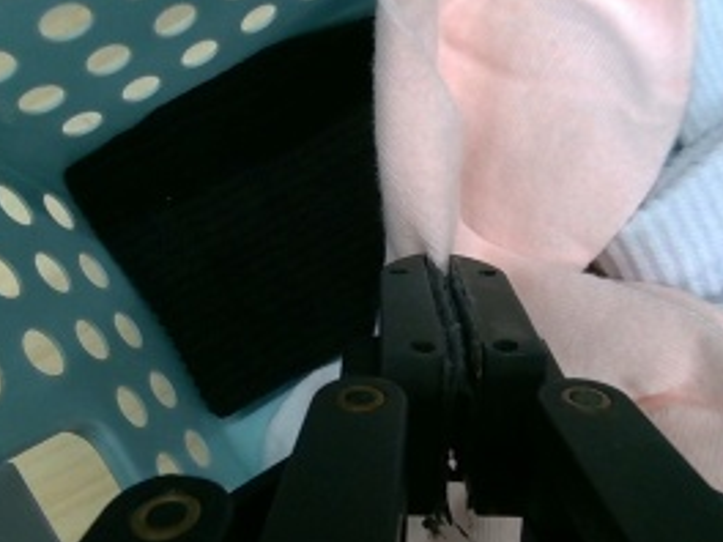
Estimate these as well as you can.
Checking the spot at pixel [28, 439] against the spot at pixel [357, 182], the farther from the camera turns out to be the spot at pixel [357, 182].
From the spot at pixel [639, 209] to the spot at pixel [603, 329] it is 3.4 cm.
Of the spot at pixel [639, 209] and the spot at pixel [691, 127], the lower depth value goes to the spot at pixel [639, 209].
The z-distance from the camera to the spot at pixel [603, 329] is 9.0 cm.
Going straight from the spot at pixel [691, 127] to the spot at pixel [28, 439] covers 15.3 cm.
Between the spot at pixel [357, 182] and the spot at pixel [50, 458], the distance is 10.7 cm.
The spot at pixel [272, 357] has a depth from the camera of 14.4 cm.
